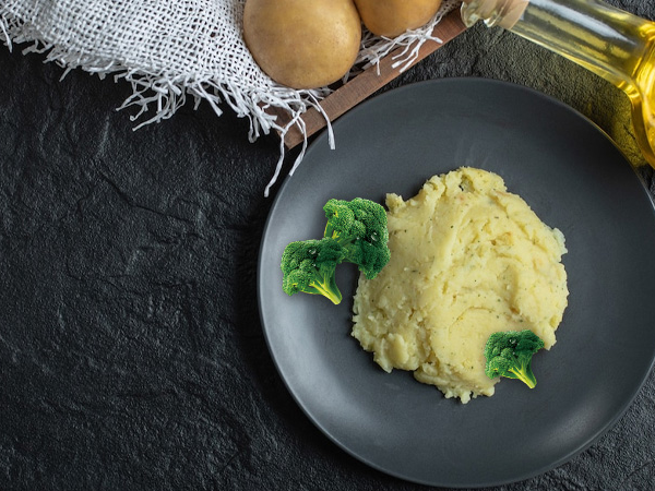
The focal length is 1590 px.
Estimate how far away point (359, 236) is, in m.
0.985
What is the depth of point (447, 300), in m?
0.985
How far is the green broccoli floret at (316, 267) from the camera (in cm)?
98.9
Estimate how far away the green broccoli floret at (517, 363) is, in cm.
98.0
